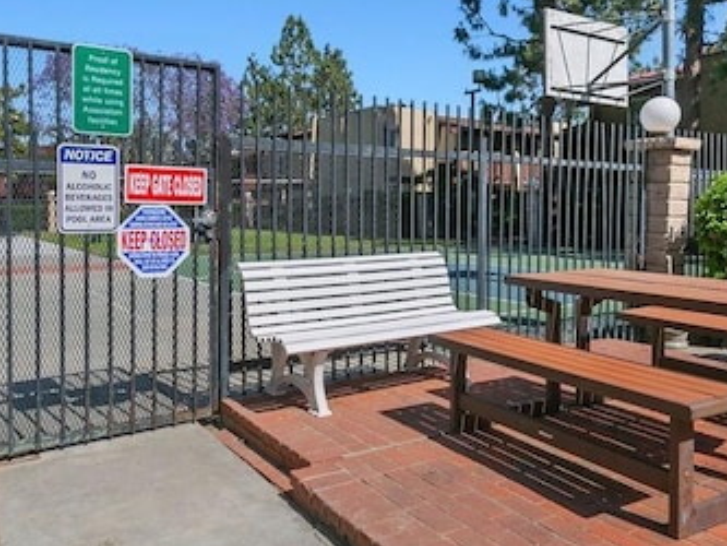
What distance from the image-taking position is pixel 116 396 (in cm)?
547

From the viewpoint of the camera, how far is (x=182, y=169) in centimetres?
460

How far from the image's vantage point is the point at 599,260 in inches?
296

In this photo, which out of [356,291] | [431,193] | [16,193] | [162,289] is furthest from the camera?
[162,289]

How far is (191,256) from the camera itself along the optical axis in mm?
4813

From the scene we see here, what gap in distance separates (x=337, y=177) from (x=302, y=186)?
0.34 metres

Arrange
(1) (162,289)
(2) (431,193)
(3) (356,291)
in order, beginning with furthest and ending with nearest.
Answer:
(1) (162,289)
(2) (431,193)
(3) (356,291)

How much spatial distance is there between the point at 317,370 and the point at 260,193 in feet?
4.30

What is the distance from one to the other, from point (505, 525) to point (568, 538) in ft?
0.87

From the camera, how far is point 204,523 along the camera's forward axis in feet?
11.5

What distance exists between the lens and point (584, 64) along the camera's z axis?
11056 millimetres

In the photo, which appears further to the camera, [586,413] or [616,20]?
[616,20]

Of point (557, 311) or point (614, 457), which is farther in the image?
point (557, 311)

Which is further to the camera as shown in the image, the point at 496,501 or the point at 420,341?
the point at 420,341

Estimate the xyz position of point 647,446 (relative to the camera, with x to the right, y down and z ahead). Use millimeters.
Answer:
(1545, 934, 3995)

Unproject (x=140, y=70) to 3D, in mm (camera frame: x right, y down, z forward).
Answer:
(-1399, -1274, 4432)

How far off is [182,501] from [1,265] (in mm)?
1998

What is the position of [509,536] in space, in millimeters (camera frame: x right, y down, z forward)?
(607, 1081, 3075)

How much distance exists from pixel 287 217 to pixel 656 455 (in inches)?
112

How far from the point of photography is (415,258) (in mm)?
5519

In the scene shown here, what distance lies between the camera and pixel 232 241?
5022mm

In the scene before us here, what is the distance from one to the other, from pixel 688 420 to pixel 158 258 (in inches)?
124

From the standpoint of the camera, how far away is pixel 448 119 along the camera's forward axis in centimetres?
557
